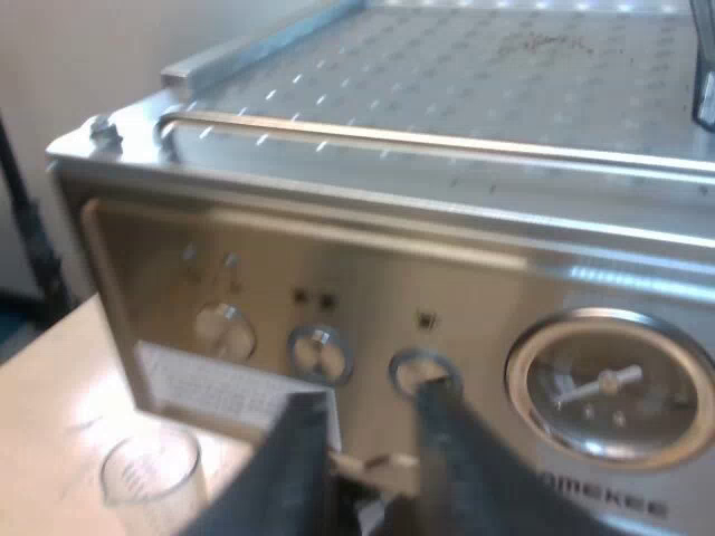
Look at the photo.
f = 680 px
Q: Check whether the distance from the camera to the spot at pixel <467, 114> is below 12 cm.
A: No.
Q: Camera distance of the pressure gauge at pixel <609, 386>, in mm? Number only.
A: 159
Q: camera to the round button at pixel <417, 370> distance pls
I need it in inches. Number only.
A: 6.9
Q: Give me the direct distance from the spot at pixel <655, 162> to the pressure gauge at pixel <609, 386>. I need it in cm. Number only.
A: 5.2
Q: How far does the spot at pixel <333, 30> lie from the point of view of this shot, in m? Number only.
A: 0.278
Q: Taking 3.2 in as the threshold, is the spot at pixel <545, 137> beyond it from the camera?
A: Yes.
